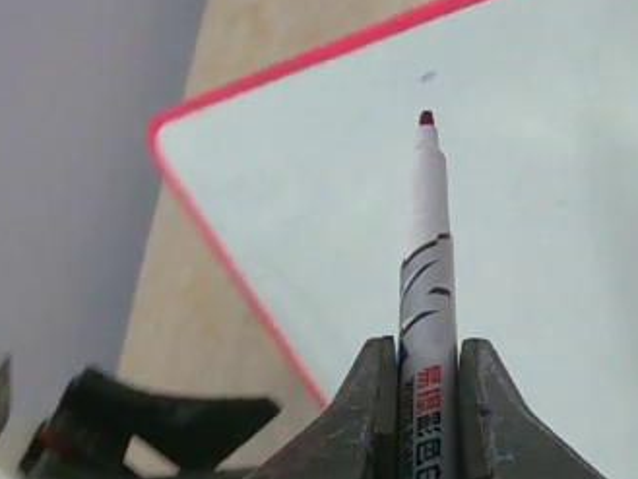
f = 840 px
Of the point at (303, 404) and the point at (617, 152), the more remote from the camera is the point at (303, 404).
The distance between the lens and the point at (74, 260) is 894 millimeters.
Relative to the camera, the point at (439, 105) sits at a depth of 321 millimeters.
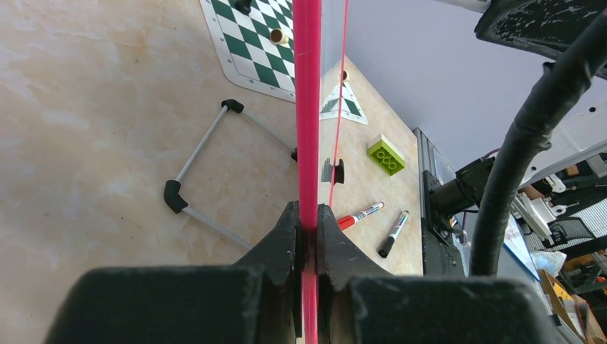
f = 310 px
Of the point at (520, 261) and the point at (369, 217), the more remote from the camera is the point at (520, 261).
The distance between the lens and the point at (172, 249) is 214 millimeters.
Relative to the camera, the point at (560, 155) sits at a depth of 448 millimeters.
